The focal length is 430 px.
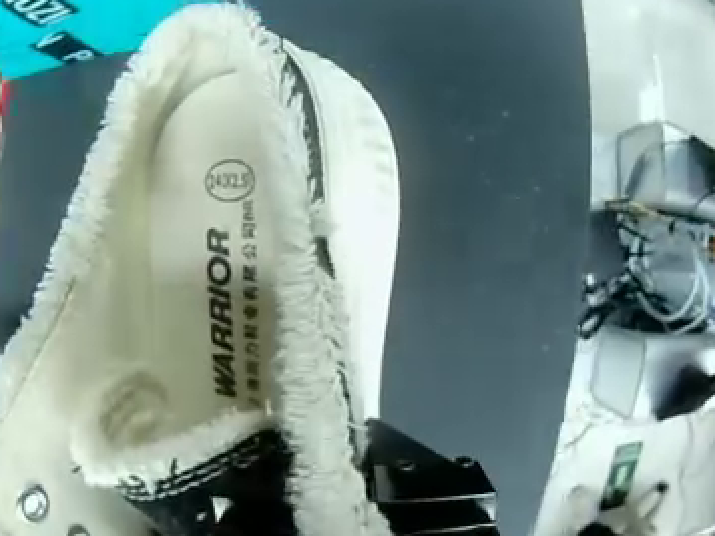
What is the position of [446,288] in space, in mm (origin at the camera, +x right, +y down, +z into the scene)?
(84, 19, 394)

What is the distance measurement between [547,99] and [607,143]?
2.880 feet

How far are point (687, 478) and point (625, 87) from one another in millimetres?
1646

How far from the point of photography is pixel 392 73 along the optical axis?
1.258 feet

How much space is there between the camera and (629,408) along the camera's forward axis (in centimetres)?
90.1

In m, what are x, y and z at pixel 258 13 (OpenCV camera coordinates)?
(-0.102, -0.264, 0.374)

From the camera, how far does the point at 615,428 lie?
1.216 m

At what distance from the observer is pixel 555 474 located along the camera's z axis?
1.210 metres

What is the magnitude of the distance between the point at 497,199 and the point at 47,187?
0.476m

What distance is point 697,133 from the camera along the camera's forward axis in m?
1.176

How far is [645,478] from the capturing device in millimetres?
1246

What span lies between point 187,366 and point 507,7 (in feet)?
1.541

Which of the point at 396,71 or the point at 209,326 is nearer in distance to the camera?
the point at 209,326

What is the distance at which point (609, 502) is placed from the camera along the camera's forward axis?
123.6cm

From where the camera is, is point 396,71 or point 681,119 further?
point 681,119

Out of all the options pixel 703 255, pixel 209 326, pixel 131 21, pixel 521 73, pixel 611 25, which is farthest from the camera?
pixel 611 25

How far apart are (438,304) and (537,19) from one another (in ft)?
1.115

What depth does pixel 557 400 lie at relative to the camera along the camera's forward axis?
406mm

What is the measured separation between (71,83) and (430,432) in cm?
54.5

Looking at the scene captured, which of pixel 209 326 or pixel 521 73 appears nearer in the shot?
pixel 209 326

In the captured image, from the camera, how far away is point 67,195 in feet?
1.220

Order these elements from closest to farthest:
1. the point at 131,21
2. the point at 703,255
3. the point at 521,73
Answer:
the point at 131,21 → the point at 521,73 → the point at 703,255

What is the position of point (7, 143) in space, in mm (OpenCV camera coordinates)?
(-418, -151, 362)
